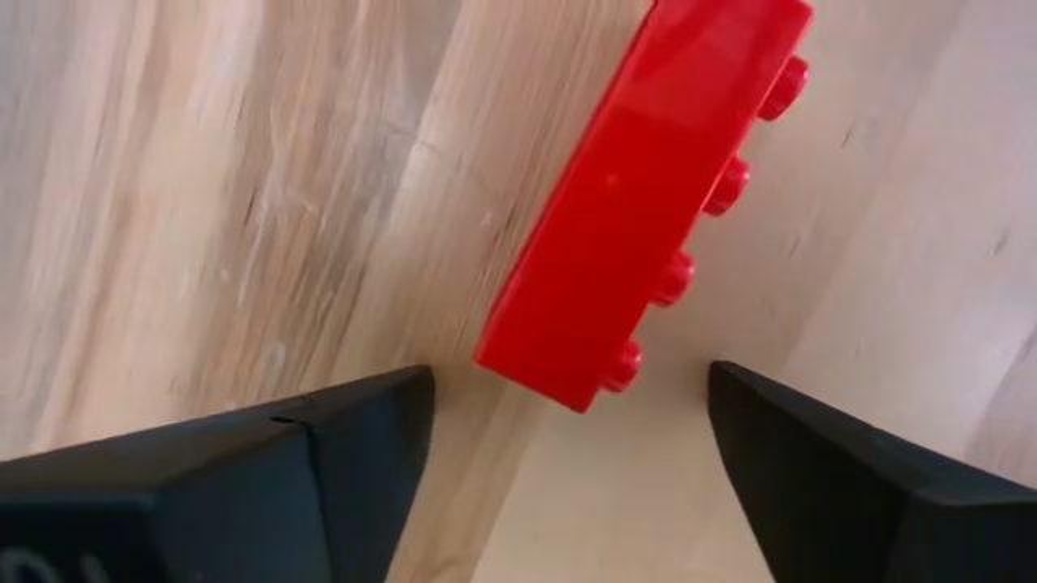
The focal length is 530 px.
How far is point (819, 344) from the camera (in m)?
0.106
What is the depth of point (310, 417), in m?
0.068
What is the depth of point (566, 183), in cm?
8.1
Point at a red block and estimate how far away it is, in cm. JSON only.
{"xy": [648, 195], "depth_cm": 8.0}
